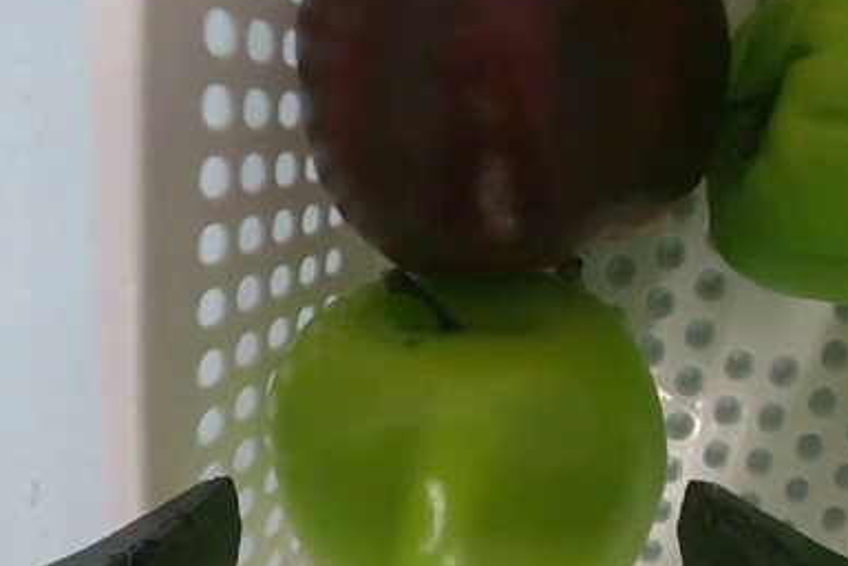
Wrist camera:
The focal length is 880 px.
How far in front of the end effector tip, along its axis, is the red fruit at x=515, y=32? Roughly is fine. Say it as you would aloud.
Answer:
four centimetres
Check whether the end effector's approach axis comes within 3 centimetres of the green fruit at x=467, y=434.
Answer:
yes
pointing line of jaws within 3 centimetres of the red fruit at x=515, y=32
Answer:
no
